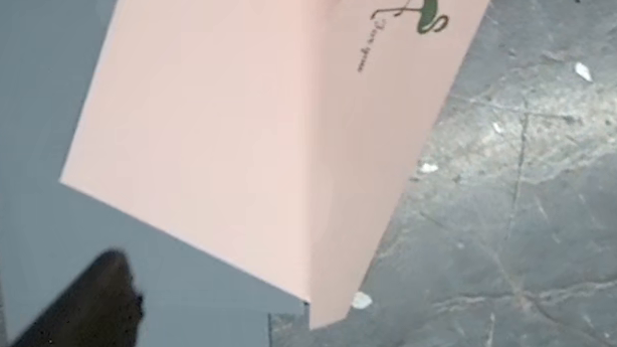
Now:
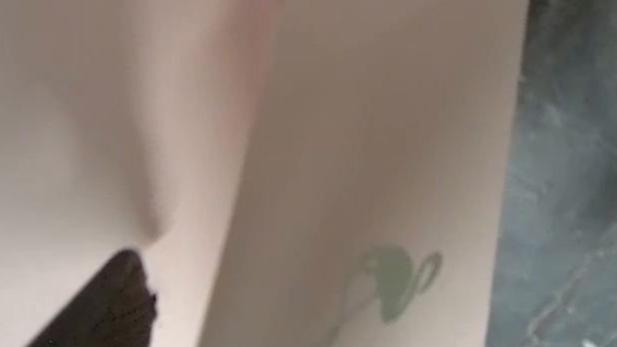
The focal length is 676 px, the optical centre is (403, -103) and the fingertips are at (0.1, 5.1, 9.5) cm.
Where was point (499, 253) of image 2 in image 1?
[471, 49]
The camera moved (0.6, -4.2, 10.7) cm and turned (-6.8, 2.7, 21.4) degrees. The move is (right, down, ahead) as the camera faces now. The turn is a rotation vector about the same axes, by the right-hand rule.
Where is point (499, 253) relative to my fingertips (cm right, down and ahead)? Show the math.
Match in image 1: (471, 49)
Lens distortion: small
Without the rotation = (471, 49) rotated by (6.8, -2.7, -21.4) degrees = (474, -61)
Parallax in y = -61 - 253 = -314 px
Pixels from centre = -61 - (-103) = 42 px
Depth = (focal length * move down - pixels from centre * move ahead) / parallax = (676 * (-4.2) - 42 * 10.7) / (-314) = (-2839.2 - 449.4) / (-314) = -3288.6 / (-314) = 10.5 cm
Right of the camera ~ 1.5 cm
Down from the camera ~ 5.2 cm
From the fingertips = (right, down, depth) - fingertips = (1.5, 5.2, 10.5) - (0.1, 5.1, 9.5) = (1.4, 0.1, 1.0) cm
Is that point where the fingertips would close? maybe
